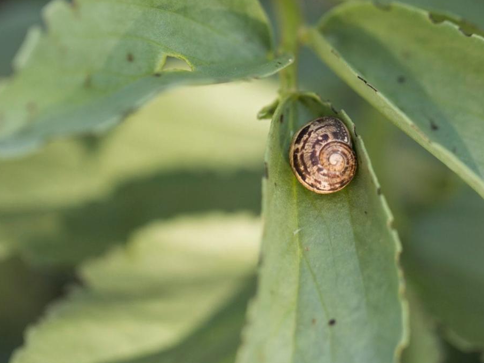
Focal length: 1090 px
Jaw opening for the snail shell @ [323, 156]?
about 1.4 centimetres

